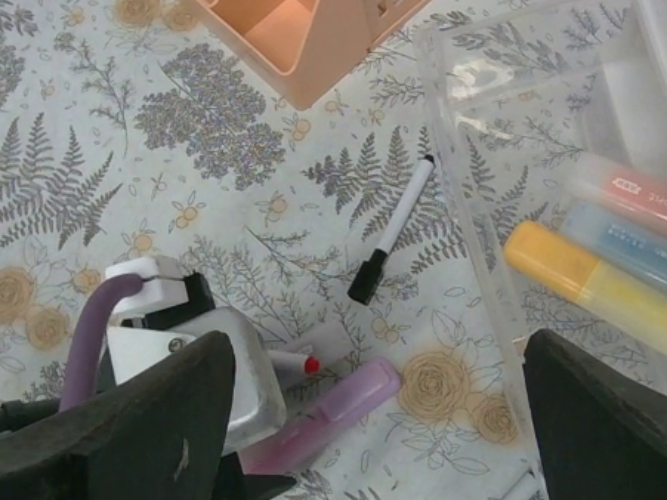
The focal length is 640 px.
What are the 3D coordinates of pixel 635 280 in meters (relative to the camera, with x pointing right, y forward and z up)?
(0.134, 0.274, -0.013)

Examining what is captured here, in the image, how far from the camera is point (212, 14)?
439mm

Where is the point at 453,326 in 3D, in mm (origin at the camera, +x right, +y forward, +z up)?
(71, 374, -45)

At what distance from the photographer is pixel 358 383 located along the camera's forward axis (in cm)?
35.7

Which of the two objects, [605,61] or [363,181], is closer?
[605,61]

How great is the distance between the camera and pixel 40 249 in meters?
0.45

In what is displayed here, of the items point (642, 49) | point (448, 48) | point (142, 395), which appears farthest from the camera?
point (448, 48)

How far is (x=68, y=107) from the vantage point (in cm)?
48.9

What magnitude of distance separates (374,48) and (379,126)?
62 mm

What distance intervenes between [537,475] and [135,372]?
22.4 cm

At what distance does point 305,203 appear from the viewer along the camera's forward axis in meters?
0.42

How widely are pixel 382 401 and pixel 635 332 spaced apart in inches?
5.83

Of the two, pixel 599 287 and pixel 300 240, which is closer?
pixel 599 287

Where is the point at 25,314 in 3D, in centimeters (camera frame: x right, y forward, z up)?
(-20.2, 43.5, -4.3)

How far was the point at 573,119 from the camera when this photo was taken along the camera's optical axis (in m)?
0.40

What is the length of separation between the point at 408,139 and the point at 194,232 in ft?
0.51

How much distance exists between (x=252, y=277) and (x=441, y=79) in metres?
0.18

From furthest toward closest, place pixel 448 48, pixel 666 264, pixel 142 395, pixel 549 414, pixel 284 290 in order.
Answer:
pixel 448 48, pixel 284 290, pixel 666 264, pixel 549 414, pixel 142 395

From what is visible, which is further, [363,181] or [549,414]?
[363,181]

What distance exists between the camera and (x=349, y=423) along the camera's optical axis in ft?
1.17

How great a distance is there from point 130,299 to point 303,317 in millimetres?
188

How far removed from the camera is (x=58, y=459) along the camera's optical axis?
7.7 centimetres

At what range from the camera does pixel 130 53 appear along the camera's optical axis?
495mm
